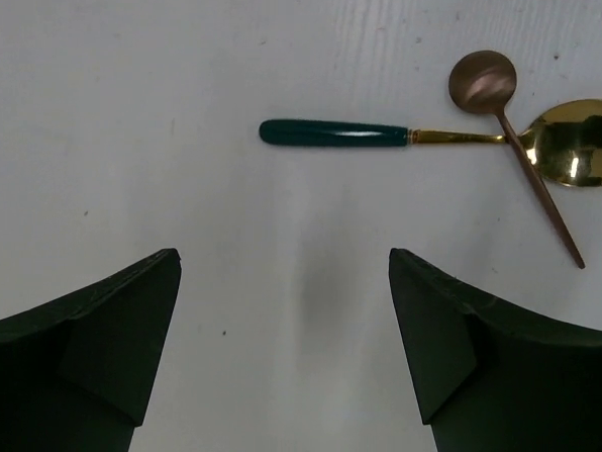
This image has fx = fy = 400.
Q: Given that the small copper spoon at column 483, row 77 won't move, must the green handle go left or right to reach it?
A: right
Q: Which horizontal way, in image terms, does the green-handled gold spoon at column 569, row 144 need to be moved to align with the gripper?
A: left
